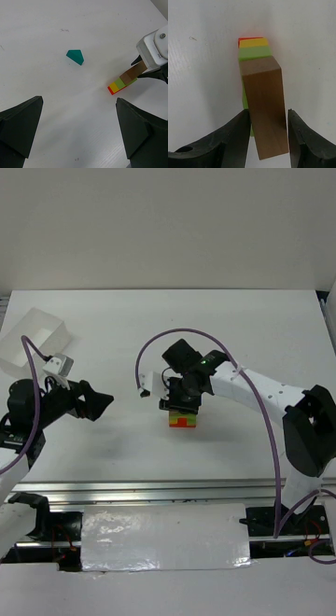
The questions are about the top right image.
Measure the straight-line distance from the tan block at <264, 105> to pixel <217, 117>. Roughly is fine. 12 cm.
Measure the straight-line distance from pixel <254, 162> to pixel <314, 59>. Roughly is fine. 17 cm.
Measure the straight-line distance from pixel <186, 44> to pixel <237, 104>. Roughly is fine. 9 cm.
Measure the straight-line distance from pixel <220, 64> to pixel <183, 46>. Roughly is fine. 4 cm.
